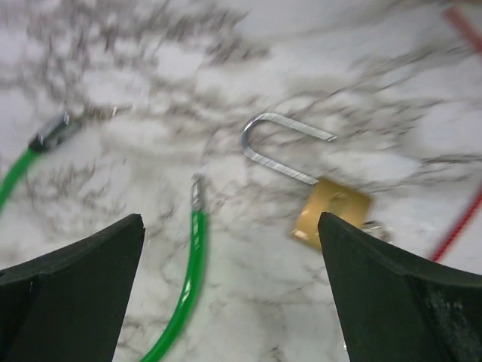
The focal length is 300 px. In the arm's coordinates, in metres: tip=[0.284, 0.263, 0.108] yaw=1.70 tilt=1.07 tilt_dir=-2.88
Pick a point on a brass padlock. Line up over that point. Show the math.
Brass padlock: pixel (332, 196)
Spot straight below the gripper: (266, 228)
Offset right in the image ≈ 0.056 m
Offset up in the image ≈ 0.024 m
Image right, in the arm's axes = (cos(yaw), sin(yaw)) = (cos(1.70), sin(1.70)) = (-0.129, 0.992)
Image up, in the arm's axes = (-sin(yaw), cos(yaw)) = (-0.992, -0.129)
Move = offset right × image right + offset up × image up = 0.056 × (-0.129, 0.992) + 0.024 × (-0.992, -0.129) = (-0.031, 0.052) m
Target = tip + move = (0.284, 0.263) + (-0.031, 0.052) = (0.253, 0.315) m
Length of the move = √((-0.031)² + 0.052²) = 0.061 m
Lined up before moving (within 0.02 m)? 0.061 ≥ 0.02, so no
